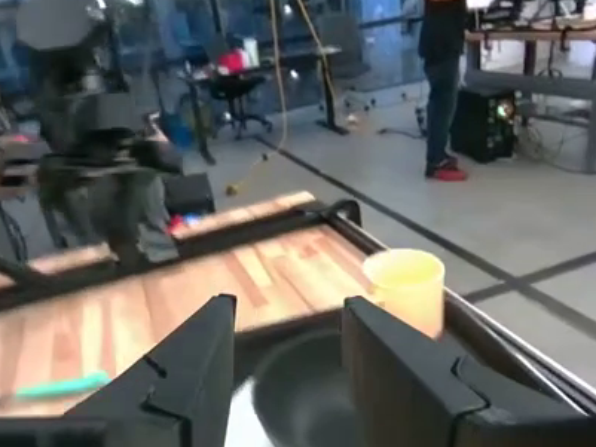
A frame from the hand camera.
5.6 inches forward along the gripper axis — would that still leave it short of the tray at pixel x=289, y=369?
yep
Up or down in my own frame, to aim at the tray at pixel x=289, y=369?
down
